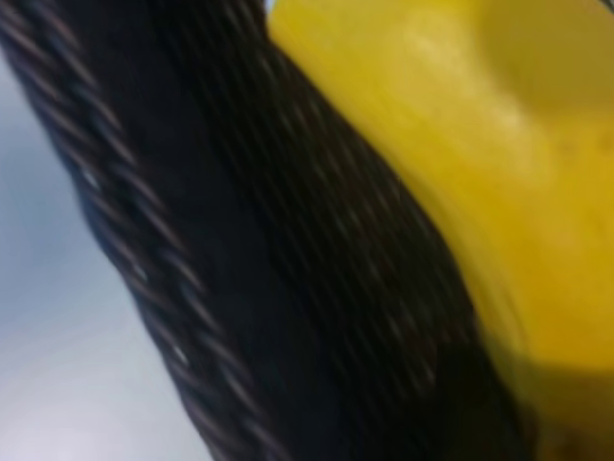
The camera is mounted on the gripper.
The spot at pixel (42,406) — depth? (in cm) 23.5
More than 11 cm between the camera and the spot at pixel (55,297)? Yes
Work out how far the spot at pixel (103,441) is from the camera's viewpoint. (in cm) 23.4
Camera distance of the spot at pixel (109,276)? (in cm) 24.2
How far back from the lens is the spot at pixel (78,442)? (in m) 0.234
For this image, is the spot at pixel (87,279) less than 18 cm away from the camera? No
